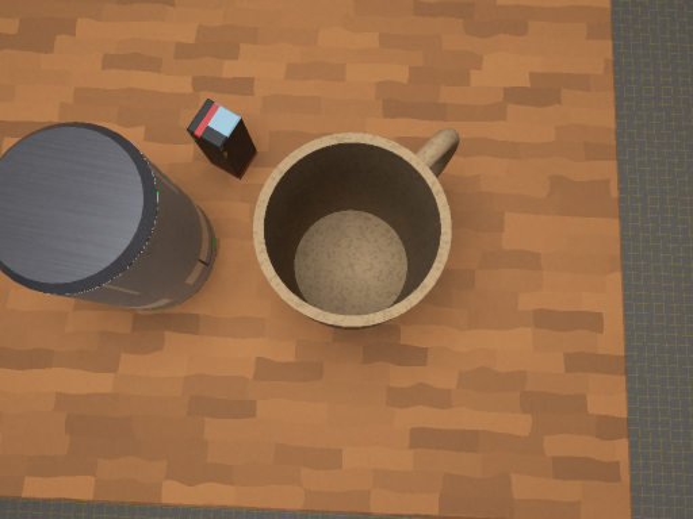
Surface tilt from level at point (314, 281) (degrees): 0
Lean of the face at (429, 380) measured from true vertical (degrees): 90
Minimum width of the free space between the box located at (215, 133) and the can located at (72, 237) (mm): 26
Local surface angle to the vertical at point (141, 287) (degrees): 0
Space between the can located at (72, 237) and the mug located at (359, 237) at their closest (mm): 41
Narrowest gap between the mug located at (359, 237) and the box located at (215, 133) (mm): 47
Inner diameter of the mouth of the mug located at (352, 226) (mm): 73
